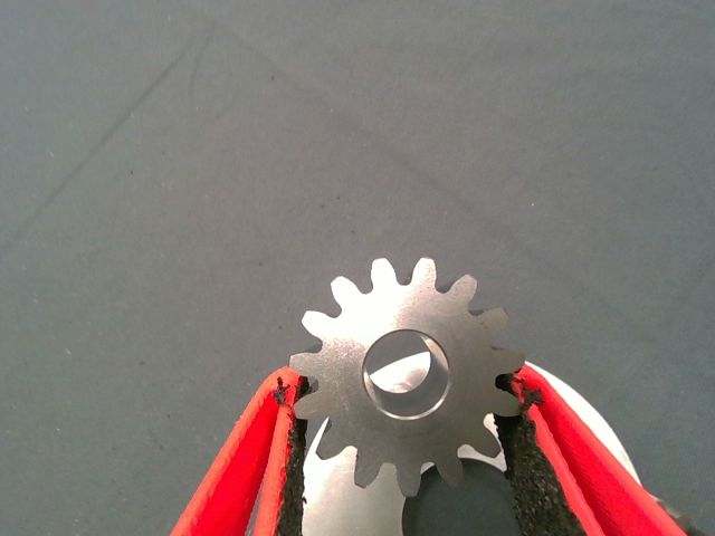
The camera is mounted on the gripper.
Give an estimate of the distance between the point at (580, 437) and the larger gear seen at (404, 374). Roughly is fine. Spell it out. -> twelve centimetres
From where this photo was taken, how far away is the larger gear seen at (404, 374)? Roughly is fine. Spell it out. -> eighteen centimetres
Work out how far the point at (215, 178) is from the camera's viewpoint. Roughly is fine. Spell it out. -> twenty-two centimetres
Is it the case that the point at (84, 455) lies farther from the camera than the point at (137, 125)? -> no
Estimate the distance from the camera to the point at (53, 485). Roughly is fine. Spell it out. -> nineteen centimetres
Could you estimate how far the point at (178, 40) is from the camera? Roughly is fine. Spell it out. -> twenty-four centimetres
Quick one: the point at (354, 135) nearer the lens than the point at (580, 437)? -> no
